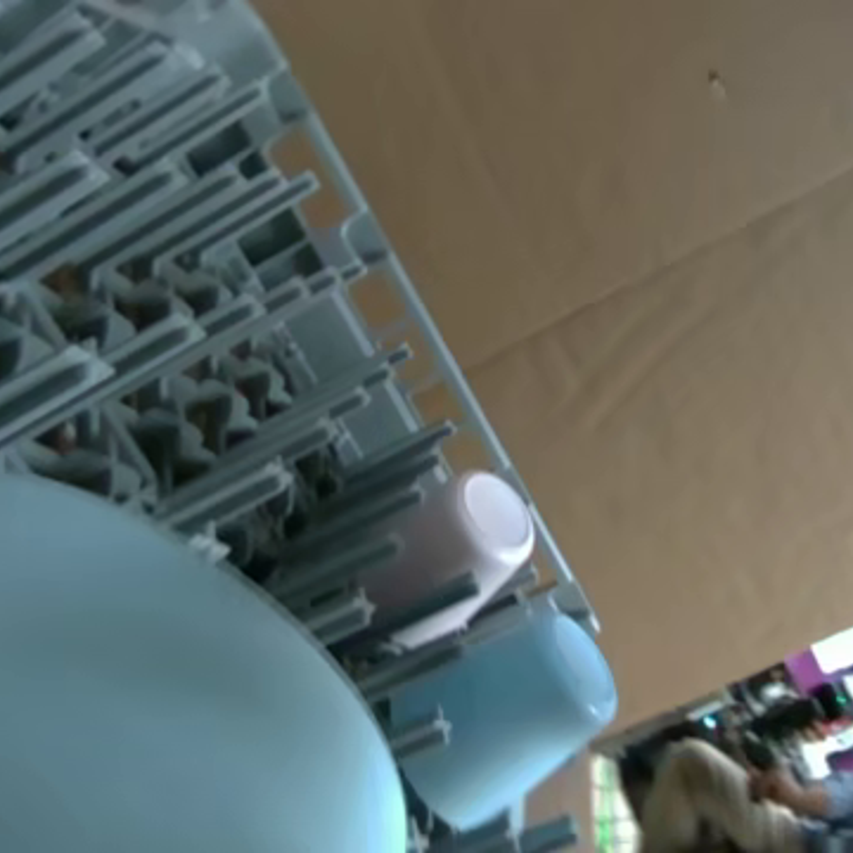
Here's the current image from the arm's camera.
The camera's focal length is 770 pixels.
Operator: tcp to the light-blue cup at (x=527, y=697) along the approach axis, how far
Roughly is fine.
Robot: 7 in.
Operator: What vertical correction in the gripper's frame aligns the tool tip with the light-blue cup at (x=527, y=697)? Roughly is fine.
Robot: Down: 7 in.
